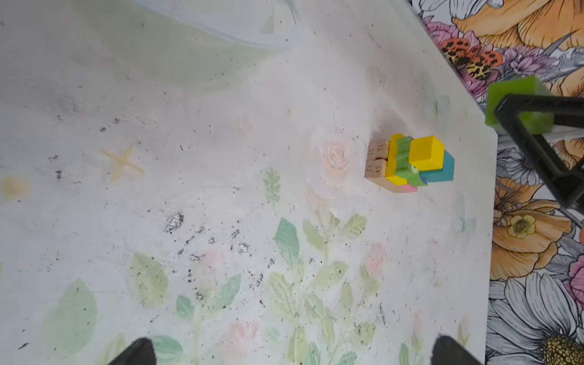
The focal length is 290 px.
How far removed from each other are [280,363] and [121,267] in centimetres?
18.4

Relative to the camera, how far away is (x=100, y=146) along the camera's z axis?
216 mm

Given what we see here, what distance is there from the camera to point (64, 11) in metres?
0.211

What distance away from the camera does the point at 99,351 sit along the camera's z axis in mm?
206

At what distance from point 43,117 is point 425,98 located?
54.5 centimetres

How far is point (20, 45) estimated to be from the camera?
195 mm

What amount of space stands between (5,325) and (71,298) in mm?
33

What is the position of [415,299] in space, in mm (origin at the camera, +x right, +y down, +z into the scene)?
(205, 182, 468)

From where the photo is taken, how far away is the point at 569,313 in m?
0.612

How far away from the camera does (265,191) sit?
30.4 centimetres

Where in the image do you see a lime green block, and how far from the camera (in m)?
(507, 87), 0.212 m

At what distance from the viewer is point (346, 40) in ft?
1.333

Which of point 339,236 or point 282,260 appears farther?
point 339,236

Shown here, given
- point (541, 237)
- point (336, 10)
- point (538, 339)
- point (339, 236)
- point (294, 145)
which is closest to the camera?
point (294, 145)

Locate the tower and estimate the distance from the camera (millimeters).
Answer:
[411, 163], 366 millimeters

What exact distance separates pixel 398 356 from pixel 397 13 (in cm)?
52.0

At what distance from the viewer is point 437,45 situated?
0.632 m

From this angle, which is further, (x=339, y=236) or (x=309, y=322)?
(x=339, y=236)

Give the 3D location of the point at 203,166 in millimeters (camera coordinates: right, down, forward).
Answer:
(-80, -13, 265)
